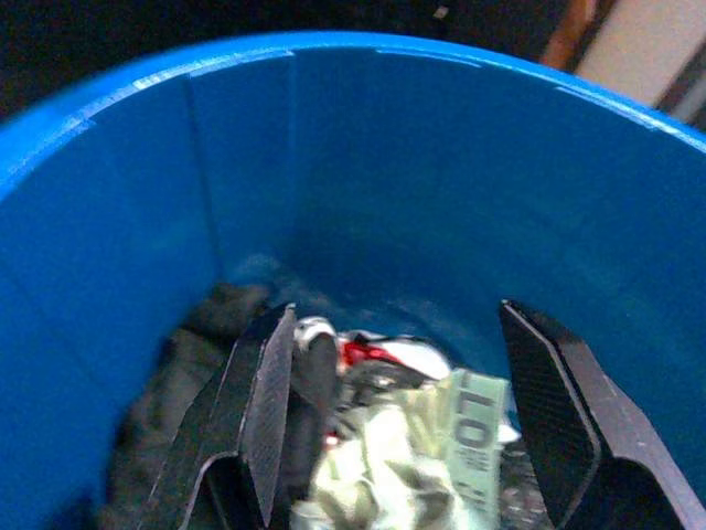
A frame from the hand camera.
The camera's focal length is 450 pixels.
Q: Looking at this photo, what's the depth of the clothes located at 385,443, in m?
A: 0.220 metres.
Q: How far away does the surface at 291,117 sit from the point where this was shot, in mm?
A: 212 millimetres.
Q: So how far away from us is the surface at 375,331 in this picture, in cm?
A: 33.4 centimetres.
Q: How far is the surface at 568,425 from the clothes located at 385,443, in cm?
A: 15.8 centimetres.
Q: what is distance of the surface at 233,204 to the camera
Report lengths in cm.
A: 22.2 centimetres.
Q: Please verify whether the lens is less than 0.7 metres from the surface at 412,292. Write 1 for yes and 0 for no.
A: 1
